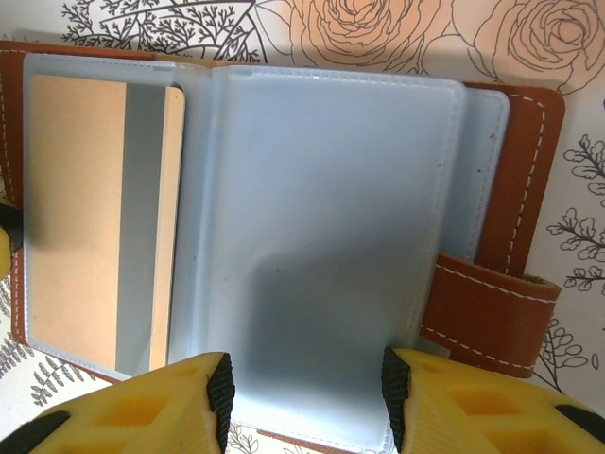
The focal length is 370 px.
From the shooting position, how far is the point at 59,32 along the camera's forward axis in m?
0.114

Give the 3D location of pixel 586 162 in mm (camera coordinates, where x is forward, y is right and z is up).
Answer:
(81, 62, 14)

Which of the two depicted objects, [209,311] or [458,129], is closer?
[458,129]

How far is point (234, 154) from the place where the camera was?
91 mm

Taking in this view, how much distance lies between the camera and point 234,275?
0.317 ft

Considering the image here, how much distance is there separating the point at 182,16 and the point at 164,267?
70mm

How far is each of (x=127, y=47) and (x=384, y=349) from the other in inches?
4.38

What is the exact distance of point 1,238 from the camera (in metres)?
0.102

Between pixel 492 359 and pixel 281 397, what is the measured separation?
54 mm

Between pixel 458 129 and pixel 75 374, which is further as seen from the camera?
pixel 75 374

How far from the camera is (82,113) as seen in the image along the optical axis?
10.3 cm

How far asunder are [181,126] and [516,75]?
8.0cm

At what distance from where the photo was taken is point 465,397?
0.230ft

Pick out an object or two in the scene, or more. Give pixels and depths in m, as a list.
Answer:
- tan card (76, 218): 0.110 m

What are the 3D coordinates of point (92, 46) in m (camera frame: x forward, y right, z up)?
(0.111, -0.065, 0.055)

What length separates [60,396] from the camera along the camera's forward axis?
13.9cm

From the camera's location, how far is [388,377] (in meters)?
0.089
